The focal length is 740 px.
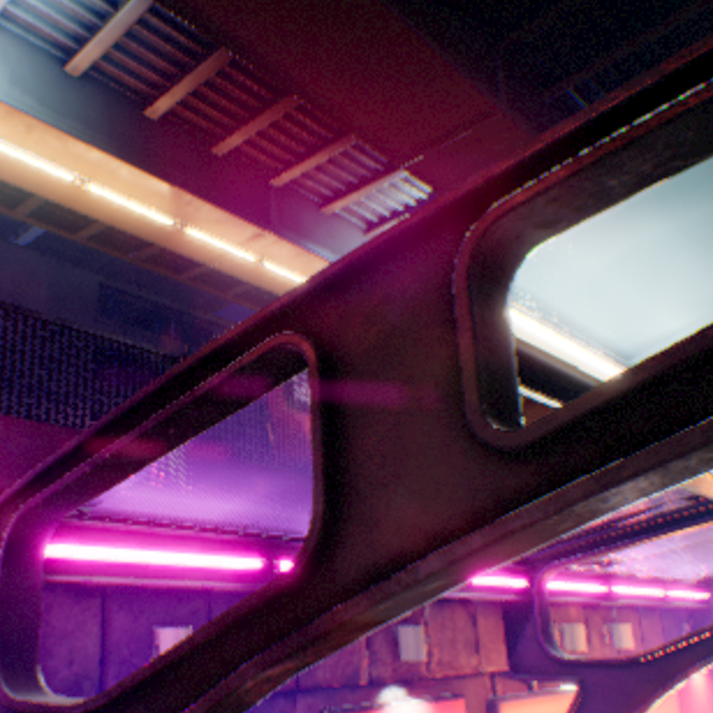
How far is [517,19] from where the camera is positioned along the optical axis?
14.0 m

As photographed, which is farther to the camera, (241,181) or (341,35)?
(241,181)

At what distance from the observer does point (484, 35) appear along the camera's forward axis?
14017mm

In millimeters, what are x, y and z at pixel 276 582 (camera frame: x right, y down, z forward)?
(-319, 877, 2794)

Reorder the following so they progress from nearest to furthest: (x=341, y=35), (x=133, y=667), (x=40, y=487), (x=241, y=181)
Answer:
(x=40, y=487) < (x=133, y=667) < (x=341, y=35) < (x=241, y=181)

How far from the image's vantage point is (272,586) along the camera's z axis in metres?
2.80

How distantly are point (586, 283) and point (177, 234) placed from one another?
35.0ft

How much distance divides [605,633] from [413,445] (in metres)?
12.5

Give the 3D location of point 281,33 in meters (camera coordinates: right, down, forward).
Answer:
(-1.21, -4.72, 11.37)

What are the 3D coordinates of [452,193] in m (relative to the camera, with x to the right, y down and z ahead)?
(0.30, -0.56, 2.74)

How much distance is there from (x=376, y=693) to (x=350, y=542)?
255 inches

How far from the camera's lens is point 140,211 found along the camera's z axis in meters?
15.1

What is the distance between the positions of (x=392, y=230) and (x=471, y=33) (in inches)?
466

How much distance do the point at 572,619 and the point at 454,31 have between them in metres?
9.79

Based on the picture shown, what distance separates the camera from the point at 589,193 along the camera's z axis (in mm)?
2585

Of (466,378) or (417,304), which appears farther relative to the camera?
(417,304)

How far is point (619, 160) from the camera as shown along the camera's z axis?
2461mm

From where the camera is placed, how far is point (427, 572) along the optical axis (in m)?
2.42

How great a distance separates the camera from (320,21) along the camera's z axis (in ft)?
37.0

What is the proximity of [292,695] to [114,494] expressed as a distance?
9.57 feet

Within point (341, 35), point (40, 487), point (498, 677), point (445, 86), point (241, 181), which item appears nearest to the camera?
point (40, 487)

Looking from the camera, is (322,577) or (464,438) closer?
(464,438)

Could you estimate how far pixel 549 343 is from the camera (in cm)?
328
